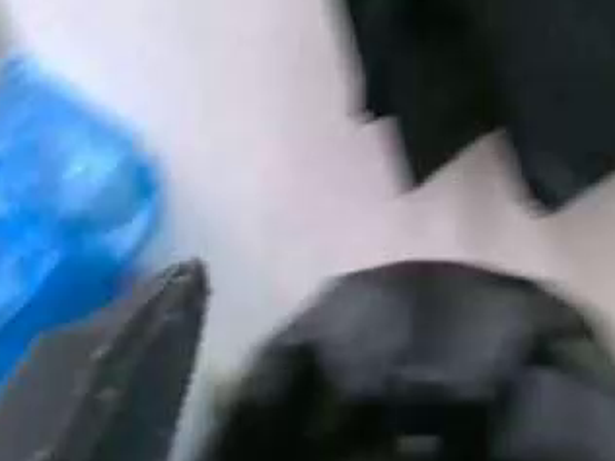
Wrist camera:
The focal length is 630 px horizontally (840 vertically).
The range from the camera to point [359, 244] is 24 inches.
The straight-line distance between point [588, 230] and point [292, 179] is 11 inches.
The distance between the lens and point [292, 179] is 24 inches.
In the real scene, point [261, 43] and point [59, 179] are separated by 11 inches, point to point.
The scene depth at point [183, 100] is 25 inches.
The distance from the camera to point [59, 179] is 27 inches.
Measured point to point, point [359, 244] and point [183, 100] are 8 inches apart.
